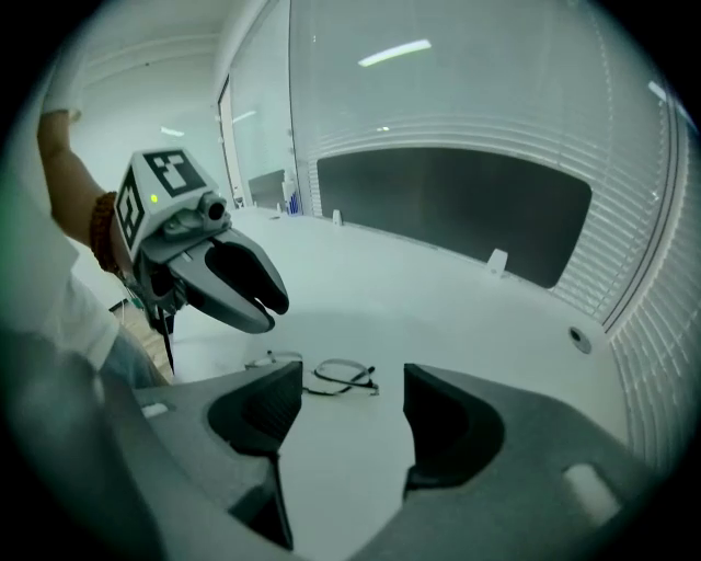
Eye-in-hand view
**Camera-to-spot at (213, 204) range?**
approximately 12.0 centimetres

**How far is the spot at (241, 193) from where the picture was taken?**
approximately 125.4 centimetres

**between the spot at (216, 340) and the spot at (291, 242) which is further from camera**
the spot at (291, 242)

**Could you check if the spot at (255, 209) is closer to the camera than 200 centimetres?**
yep

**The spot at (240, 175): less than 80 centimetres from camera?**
nope

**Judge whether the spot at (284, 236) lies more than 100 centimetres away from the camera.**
nope

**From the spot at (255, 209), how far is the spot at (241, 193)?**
approximately 37.9 centimetres

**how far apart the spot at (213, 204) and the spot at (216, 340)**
approximately 20.4 centimetres

